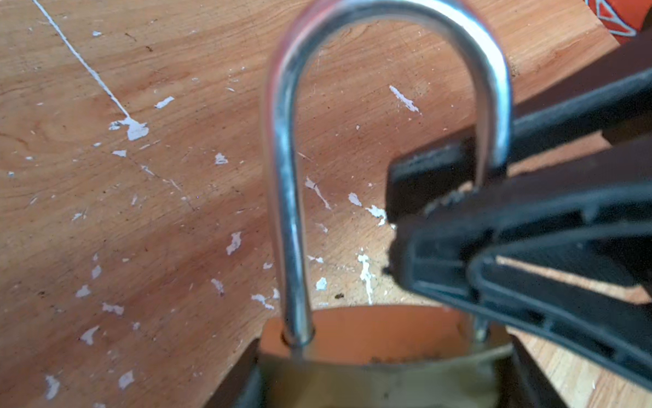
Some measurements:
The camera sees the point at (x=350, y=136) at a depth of 245 millimetres.
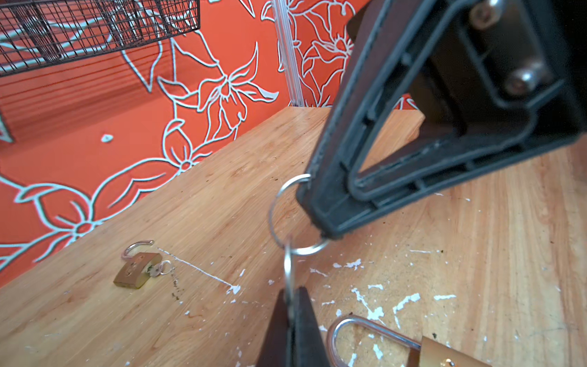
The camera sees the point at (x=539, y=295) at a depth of 216 millimetres.
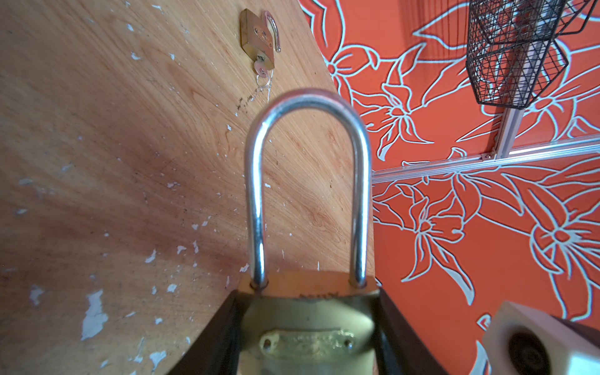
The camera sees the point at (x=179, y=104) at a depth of 160 millimetres.
